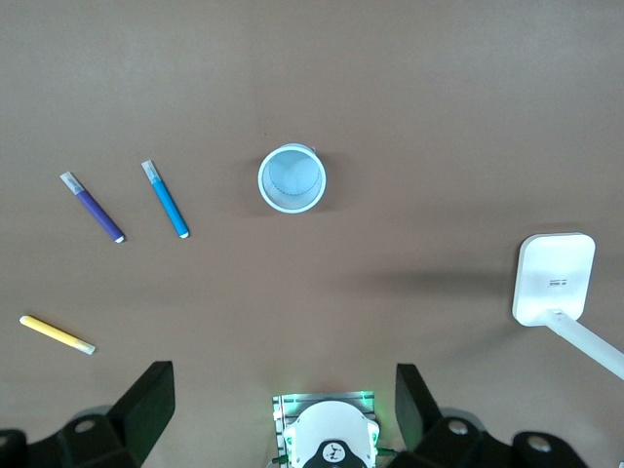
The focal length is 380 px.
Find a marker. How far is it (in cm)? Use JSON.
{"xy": [70, 180], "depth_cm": 58.9}
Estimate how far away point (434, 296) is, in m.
0.667
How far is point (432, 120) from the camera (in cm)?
57.3
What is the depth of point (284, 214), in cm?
61.7
